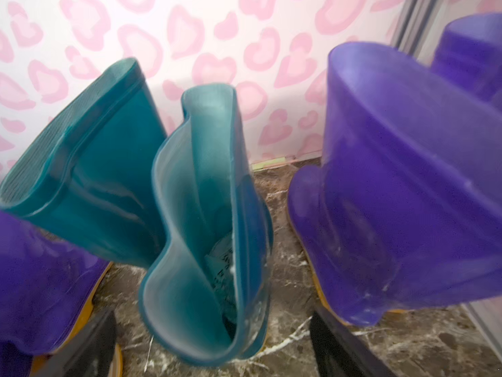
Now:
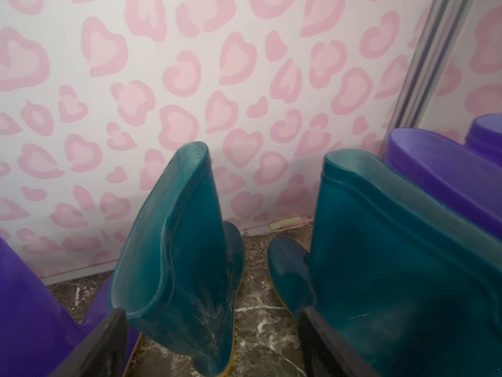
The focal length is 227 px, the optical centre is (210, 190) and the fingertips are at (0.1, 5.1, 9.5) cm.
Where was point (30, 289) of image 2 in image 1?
out of view
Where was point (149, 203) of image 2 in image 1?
[62, 117]
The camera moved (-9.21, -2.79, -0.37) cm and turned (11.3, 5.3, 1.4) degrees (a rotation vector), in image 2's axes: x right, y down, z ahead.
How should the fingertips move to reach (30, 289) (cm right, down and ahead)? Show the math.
Same point in image 1: out of view, so can't triangulate
Estimated depth: about 21.7 cm
Right of the camera: about -17.3 cm
Down from the camera: about 8.8 cm
Offset = (right, down, depth) - fingertips = (-17.3, 8.8, 21.7) - (0.1, 5.1, 9.5) = (-17.4, 3.7, 12.2) cm
Between the fingers? no
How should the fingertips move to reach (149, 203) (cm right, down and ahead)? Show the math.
Same point in image 1: (62, 117)
Lens distortion: small
Without the rotation = (62, 117) rotated by (-11.3, -5.3, -1.4) degrees = (36, 165)
Parallax in x = 36 - 149 = -113 px
Pixels from centre = 36 - 210 = -174 px
Depth = (focal length * move right - pixels from centre * move ahead) / parallax = (227 * (-9.21) - (-174) * (-0.37)) / (-113) = (-2090.67 - 64.38) / (-113) = -2155.05 / (-113) = 19.1 cm
Right of the camera = (x - centre x) * depth / focal length = (149 - 210) * 19.1 / 227 = -5.1 cm
Down from the camera = (y - centre y) * depth / focal length = (203 - 190) * 19.1 / 227 = 1.1 cm
Offset = (right, down, depth) - fingertips = (-5.1, 1.1, 19.1) - (0.1, 5.1, 9.5) = (-5.2, -4.0, 9.6) cm
Between the fingers? no
